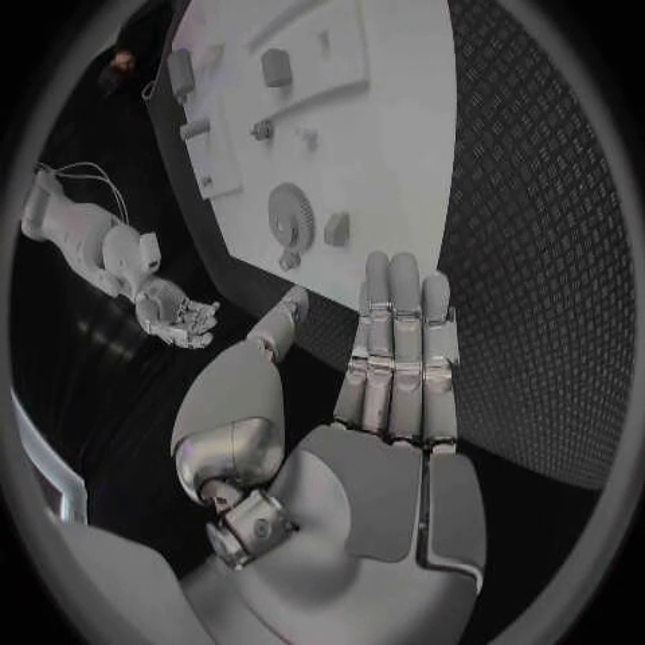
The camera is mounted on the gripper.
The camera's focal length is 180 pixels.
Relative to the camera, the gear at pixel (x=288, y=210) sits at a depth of 15.7 cm.
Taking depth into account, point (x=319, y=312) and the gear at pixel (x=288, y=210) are 12.4 cm apart.
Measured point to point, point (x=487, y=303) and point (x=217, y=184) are 33.9 cm apart.
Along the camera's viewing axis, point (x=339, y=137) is 10.4 cm out.
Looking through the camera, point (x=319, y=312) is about 25.2 cm away.
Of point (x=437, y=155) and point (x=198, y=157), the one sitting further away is point (x=198, y=157).
